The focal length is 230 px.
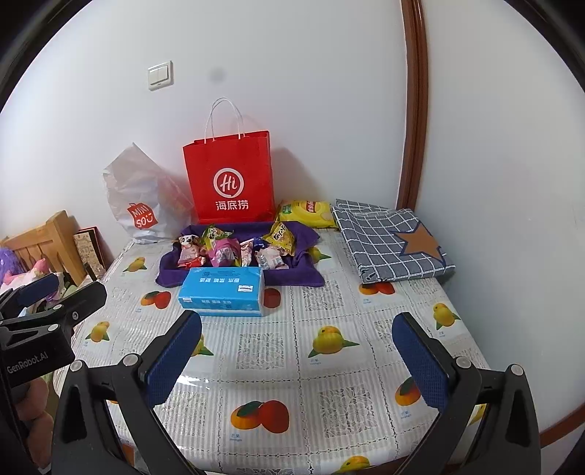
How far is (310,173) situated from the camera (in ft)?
2.27

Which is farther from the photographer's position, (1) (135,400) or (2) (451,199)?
(2) (451,199)

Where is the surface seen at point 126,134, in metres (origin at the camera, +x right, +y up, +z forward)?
(-0.579, 0.387, 0.527)

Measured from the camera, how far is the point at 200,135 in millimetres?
583

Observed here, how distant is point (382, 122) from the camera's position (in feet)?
1.99

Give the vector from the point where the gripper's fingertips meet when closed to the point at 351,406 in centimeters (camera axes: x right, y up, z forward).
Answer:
(7.7, -19.2, 13.2)

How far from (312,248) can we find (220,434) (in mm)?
460

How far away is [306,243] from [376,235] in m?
0.20

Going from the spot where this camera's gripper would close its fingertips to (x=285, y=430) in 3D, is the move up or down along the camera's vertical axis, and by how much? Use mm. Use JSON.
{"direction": "down", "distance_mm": 213}

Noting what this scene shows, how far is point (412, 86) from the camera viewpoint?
501 millimetres

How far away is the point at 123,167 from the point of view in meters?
0.42

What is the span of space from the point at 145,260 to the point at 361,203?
70.3cm

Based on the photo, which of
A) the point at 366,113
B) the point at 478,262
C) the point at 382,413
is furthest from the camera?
the point at 366,113

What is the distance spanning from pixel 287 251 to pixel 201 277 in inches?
8.08

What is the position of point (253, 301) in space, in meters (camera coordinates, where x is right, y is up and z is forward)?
(-0.074, -0.090, 0.371)

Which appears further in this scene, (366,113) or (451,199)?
(366,113)

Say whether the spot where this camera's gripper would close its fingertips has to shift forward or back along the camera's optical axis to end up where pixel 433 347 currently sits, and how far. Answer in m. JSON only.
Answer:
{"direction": "back", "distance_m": 0.055}

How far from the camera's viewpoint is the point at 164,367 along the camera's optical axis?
2.65 inches

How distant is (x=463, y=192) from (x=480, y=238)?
129 mm

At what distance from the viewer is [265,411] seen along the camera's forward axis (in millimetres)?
258

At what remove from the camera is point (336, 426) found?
0.24 meters

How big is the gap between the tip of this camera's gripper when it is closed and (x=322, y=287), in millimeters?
343

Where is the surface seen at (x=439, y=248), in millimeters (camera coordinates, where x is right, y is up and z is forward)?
(381, 0, 519)

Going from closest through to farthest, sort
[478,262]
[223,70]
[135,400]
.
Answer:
[135,400] → [478,262] → [223,70]

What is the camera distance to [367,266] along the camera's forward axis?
18.57 inches

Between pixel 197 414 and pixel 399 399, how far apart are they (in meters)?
0.30

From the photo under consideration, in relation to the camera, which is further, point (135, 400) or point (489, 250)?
point (489, 250)
